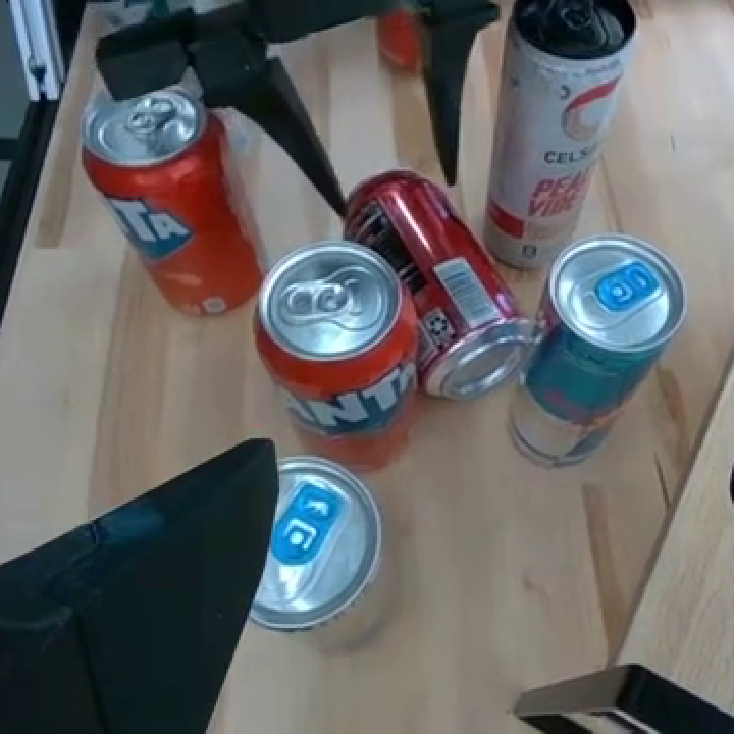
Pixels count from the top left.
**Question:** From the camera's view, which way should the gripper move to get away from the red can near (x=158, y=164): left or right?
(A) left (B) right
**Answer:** B

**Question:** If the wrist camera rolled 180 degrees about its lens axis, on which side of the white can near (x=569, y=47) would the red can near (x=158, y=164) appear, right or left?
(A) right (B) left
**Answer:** A

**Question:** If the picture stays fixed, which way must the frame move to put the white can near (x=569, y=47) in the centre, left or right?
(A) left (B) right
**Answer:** B

